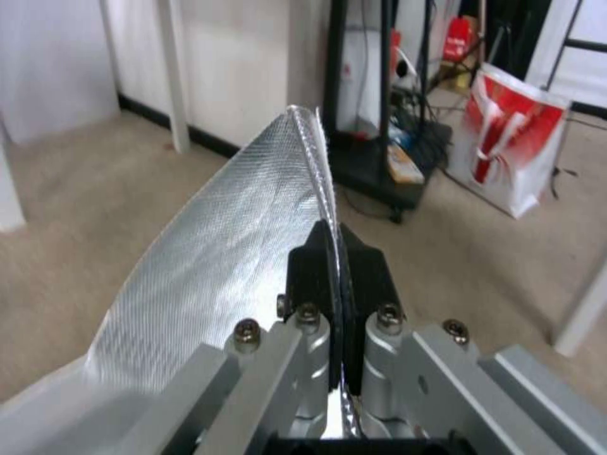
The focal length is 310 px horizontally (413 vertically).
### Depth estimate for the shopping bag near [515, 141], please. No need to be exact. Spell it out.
nine hundred seventy-nine millimetres

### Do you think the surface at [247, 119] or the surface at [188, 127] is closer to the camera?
the surface at [247, 119]

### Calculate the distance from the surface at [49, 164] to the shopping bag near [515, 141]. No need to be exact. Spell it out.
one thousand five hundred twenty-four millimetres

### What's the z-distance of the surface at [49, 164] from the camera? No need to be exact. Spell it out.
one thousand ten millimetres

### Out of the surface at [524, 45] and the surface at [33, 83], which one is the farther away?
the surface at [524, 45]

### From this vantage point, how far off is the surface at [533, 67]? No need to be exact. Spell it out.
two thousand one hundred ninety-five millimetres

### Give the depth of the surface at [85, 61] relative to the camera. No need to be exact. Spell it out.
one thousand two hundred thirty-five millimetres

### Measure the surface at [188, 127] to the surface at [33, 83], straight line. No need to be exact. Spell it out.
five hundred forty-seven millimetres

